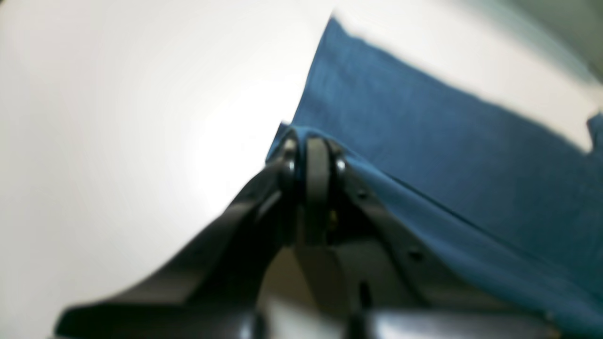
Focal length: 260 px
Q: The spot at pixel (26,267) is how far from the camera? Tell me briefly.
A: Seen from the camera, the spot at pixel (26,267) lies at a depth of 0.16 m.
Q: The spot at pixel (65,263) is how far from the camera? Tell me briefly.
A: Seen from the camera, the spot at pixel (65,263) lies at a depth of 0.16 m.
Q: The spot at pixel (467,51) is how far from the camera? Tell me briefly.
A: Seen from the camera, the spot at pixel (467,51) lies at a depth of 0.37 m.
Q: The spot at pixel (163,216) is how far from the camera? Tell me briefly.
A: Seen from the camera, the spot at pixel (163,216) lies at a depth of 0.19 m.
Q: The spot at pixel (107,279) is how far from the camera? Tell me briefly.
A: Seen from the camera, the spot at pixel (107,279) lies at a depth of 0.17 m.
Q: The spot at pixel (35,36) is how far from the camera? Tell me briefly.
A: Seen from the camera, the spot at pixel (35,36) lies at a depth of 0.22 m.
